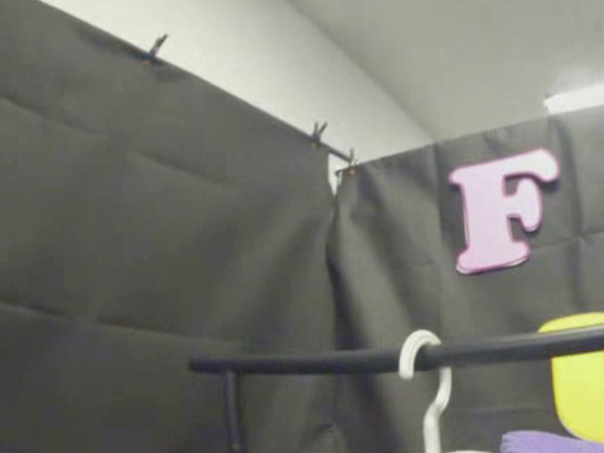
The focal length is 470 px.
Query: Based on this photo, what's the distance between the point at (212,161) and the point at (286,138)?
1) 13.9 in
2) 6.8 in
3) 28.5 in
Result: 1)
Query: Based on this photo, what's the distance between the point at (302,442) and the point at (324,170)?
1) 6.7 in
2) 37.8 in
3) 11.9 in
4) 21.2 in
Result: 2)
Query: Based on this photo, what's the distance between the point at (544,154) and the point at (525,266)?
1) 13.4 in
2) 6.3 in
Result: 1)
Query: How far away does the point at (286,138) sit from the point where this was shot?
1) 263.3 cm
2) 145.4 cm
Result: 2)
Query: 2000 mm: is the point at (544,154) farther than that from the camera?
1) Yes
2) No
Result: 2)
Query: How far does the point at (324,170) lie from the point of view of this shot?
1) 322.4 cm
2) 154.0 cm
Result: 2)
